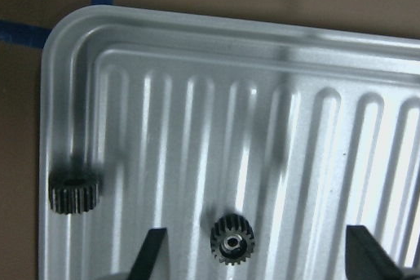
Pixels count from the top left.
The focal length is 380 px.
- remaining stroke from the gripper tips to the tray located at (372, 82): 3 centimeters
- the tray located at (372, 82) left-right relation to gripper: right
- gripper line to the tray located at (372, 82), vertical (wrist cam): up: 7 centimeters
